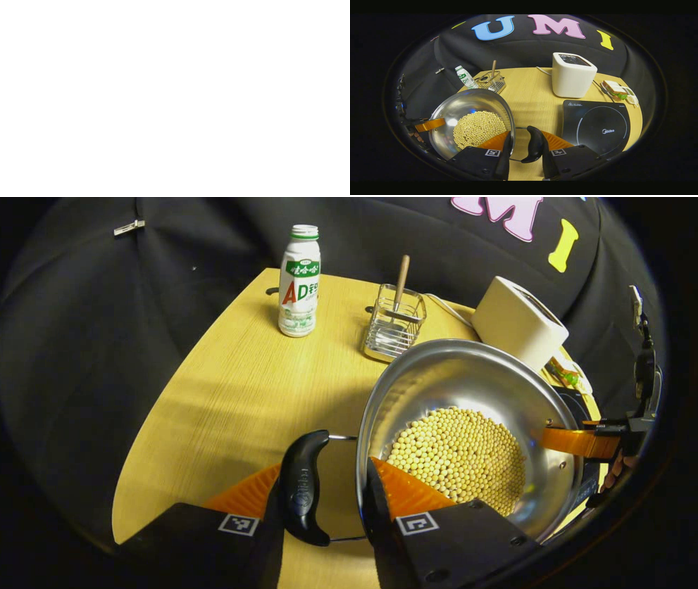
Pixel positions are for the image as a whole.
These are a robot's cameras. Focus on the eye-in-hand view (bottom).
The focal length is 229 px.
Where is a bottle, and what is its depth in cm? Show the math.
Position in the image: (299, 282)
Edge pixels: (279, 279), (319, 282)
Span in the image = sqrt((319 - 279)^2 + (282 - 279)^2) = 40 px
True span ≈ 5.5 cm
Distance from the camera = focal length * true span / span in the image = 229 * 5.5 / 40 = 31.5 cm
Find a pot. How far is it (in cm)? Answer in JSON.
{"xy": [464, 383], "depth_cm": 22.2}
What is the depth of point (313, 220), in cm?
52.3
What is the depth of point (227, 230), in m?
0.49
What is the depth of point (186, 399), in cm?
24.3
